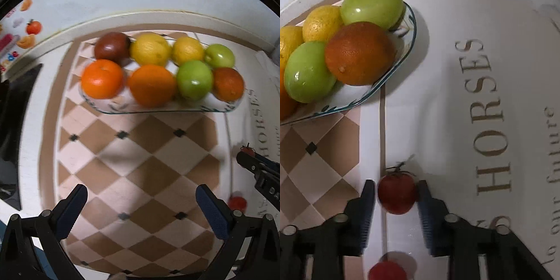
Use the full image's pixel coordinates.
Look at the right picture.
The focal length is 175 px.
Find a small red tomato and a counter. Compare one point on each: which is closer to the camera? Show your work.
Small red tomato: at (396, 193), depth ≈ 10.9 cm
Counter: at (452, 119), depth ≈ 13.0 cm
Comparison: 10.9 < 13.0
Answer: small red tomato
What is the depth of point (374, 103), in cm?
15.4
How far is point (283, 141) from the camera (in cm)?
18.7
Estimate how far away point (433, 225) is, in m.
0.076
